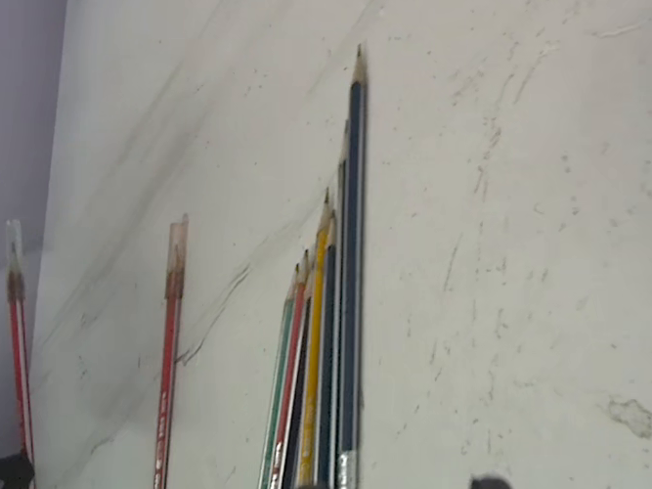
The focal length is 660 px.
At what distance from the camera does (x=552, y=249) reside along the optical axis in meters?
0.218

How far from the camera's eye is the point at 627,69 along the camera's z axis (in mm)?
196

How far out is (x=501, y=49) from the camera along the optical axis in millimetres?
237

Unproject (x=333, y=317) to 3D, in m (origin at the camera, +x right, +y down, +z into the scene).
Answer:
(0.005, 0.029, 0.307)

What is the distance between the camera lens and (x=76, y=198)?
670mm

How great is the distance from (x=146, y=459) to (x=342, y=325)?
0.239 meters

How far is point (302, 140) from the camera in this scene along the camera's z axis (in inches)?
13.61

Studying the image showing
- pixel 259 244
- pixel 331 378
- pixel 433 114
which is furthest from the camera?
pixel 259 244

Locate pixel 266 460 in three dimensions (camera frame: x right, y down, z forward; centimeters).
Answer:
(-2.7, 9.6, 34.7)

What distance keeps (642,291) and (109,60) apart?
0.551 meters

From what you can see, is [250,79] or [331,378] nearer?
[331,378]

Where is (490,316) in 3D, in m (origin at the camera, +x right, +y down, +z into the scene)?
(0.060, 0.023, 0.239)

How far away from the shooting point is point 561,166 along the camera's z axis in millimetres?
215

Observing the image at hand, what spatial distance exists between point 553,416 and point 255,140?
0.232 m

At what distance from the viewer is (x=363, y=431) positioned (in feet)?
0.970

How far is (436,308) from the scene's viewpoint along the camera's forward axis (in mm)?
262

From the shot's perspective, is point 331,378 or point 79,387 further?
point 79,387

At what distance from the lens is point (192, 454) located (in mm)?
427

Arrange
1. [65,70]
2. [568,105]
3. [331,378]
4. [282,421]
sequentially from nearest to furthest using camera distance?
[568,105] < [331,378] < [282,421] < [65,70]

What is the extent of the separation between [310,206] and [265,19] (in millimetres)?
122

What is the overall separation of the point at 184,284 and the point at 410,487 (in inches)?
9.10

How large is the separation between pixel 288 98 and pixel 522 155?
0.543 ft

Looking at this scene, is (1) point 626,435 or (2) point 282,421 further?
(2) point 282,421
